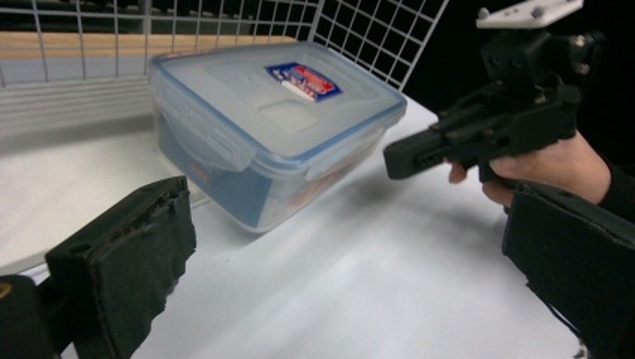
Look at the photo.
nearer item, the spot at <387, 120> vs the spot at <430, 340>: The spot at <430, 340>
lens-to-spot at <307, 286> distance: 0.213 m
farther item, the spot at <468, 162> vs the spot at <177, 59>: The spot at <468, 162>
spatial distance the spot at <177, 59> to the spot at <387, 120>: 0.156 m
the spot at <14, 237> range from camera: 0.160 m
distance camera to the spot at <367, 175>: 0.337 m
